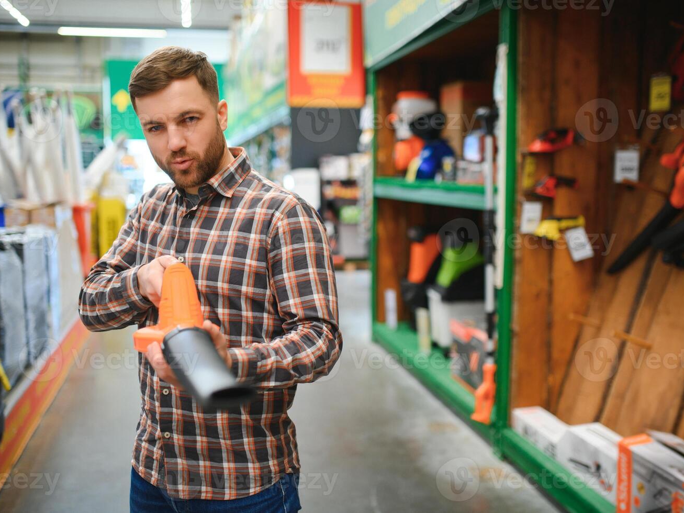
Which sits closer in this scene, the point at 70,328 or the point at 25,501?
the point at 25,501

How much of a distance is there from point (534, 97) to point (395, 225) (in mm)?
2488

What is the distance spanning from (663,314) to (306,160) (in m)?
6.40

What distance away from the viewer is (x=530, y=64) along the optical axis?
2811 millimetres

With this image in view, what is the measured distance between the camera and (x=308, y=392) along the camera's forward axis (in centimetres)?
414

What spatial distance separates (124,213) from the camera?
747cm

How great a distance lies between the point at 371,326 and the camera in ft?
17.9

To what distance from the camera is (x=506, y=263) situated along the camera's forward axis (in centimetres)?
293

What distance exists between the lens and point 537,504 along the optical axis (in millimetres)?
2645

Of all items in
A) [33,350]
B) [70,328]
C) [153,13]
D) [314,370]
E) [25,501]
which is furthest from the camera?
[153,13]

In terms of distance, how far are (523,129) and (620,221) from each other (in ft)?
2.17

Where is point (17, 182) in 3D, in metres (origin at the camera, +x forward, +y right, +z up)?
(4.98, -2.50, 0.57)

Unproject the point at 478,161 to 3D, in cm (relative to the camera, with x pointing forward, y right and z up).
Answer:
(359, 77, 53)

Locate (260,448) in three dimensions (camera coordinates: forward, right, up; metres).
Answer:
(1.26, -0.16, -0.38)

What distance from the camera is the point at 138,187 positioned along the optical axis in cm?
1461

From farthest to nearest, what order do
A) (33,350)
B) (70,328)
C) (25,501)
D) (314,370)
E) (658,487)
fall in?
(70,328)
(33,350)
(25,501)
(658,487)
(314,370)

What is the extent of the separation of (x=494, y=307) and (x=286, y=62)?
4.65m

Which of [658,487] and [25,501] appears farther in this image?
[25,501]

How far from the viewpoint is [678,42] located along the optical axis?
2681 millimetres

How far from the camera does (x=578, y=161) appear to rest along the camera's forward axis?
2921 millimetres

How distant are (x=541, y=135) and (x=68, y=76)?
18635mm

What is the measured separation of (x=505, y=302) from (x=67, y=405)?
2770mm

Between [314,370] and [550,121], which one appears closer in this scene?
[314,370]
